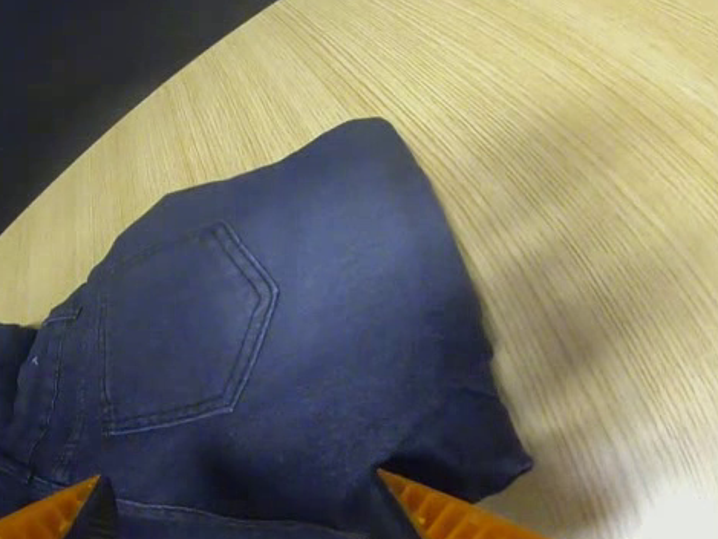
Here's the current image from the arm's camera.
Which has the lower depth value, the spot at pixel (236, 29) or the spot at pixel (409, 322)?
spot at pixel (409, 322)

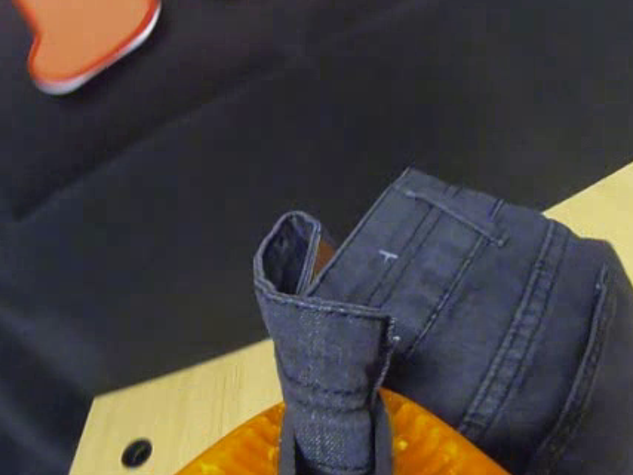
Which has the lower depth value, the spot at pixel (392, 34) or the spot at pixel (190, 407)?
spot at pixel (392, 34)

